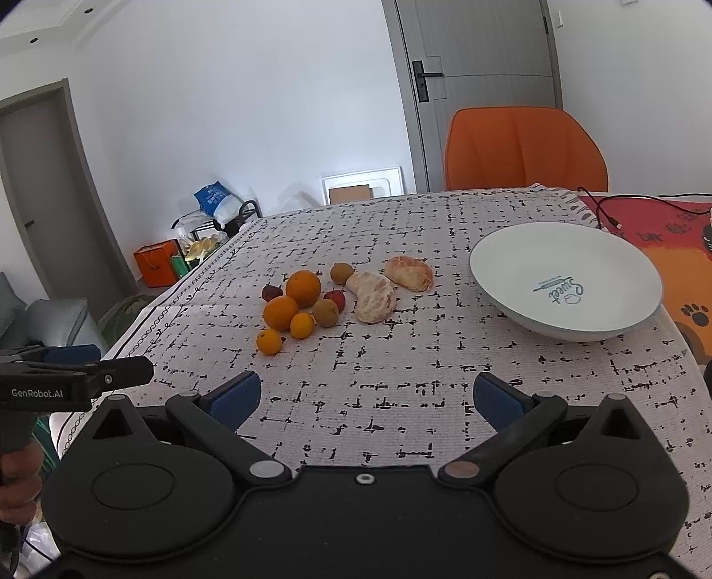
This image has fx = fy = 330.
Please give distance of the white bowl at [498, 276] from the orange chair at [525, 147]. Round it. 2 feet
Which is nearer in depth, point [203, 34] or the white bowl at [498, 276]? the white bowl at [498, 276]
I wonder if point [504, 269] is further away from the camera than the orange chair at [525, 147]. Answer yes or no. no
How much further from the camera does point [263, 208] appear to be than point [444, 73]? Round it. 2 feet
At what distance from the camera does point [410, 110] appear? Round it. 5 feet
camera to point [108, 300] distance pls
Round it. 7 feet
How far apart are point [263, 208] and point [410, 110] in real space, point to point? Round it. 4 feet
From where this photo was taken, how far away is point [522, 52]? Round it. 4 feet
